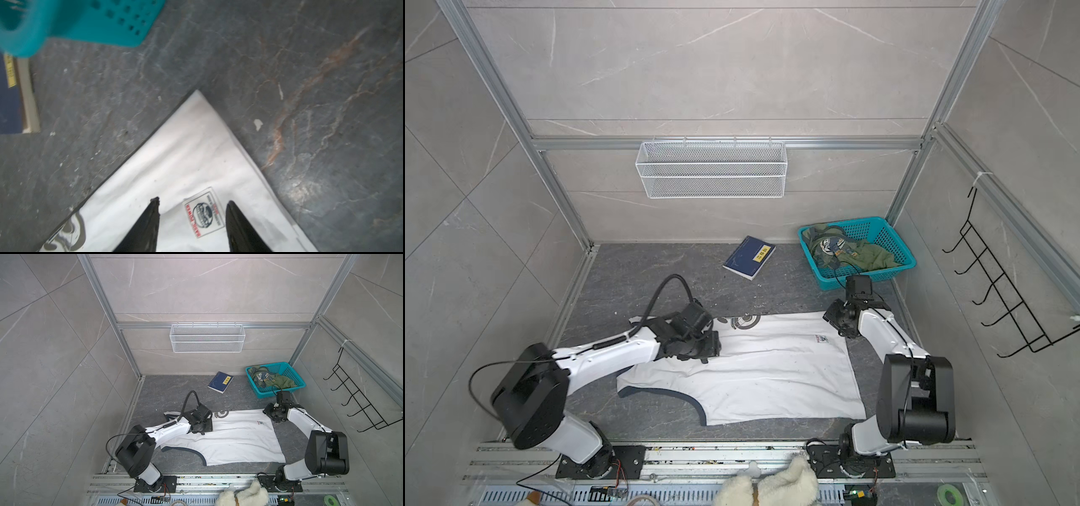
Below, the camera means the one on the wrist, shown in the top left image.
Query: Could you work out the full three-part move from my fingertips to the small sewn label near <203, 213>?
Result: From the current fingertip position, the small sewn label near <203, 213> is reached by moving 14 mm right, 72 mm down and 44 mm forward.
